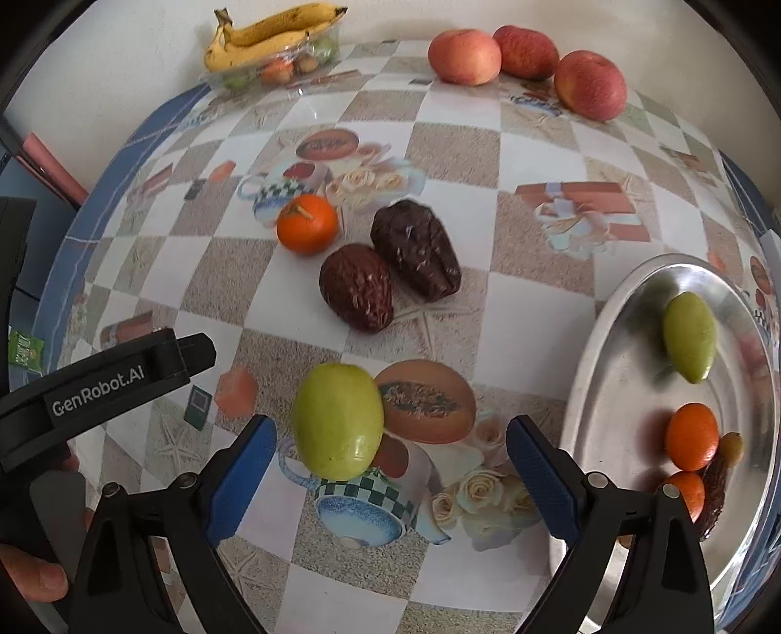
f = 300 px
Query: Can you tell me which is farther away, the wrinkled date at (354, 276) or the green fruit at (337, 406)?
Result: wrinkled date
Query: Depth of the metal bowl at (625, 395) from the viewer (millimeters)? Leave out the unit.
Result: 125
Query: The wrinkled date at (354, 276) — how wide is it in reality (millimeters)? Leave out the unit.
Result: 43
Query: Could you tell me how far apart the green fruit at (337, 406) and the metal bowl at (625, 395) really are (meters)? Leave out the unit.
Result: 0.151
